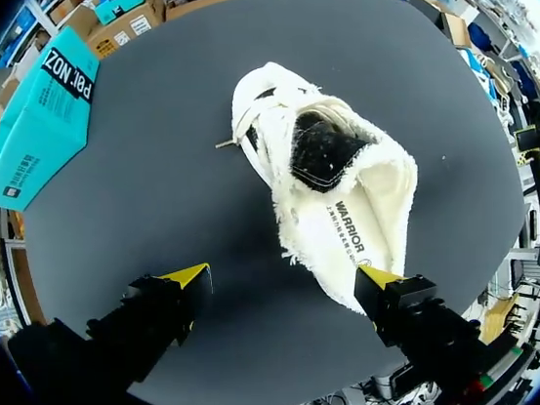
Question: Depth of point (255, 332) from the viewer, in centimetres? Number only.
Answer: 19

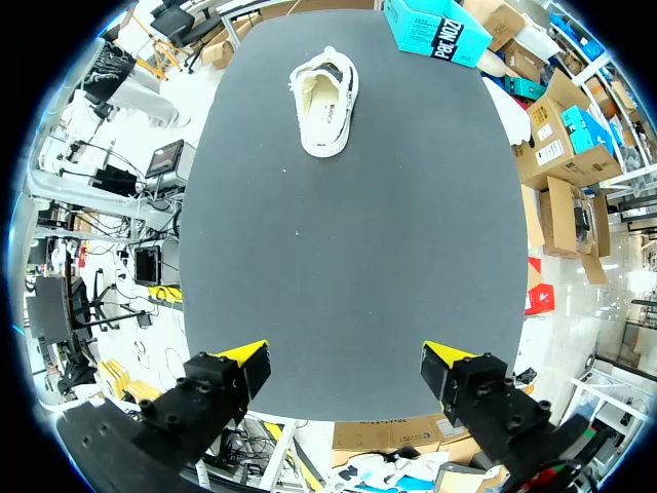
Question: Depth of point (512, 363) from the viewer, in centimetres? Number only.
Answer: 32

